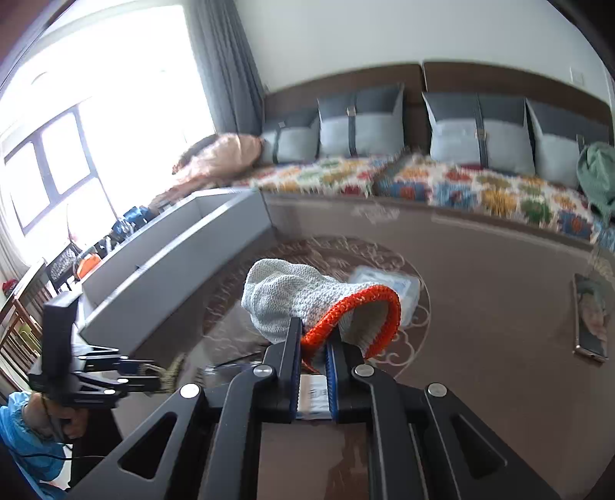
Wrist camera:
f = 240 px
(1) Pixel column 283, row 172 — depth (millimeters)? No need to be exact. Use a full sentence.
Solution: The picture puts pixel column 283, row 172 at a depth of 1305 millimeters.
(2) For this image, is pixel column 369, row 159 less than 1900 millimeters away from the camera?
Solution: yes
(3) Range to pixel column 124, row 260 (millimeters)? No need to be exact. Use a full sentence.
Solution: Pixel column 124, row 260 appears at a camera distance of 522 millimeters.
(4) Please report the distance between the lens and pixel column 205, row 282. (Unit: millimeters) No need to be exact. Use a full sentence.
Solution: The scene depth at pixel column 205, row 282 is 446 millimeters.
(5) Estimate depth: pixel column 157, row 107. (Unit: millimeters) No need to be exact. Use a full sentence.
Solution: The range from the camera to pixel column 157, row 107 is 2096 millimeters.
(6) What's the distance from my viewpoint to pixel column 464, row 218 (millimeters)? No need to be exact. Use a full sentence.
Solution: The scene depth at pixel column 464, row 218 is 424 millimeters.
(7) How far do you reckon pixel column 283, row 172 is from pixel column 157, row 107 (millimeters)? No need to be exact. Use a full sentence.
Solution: The distance separating pixel column 283, row 172 and pixel column 157, row 107 is roughly 2514 millimeters.
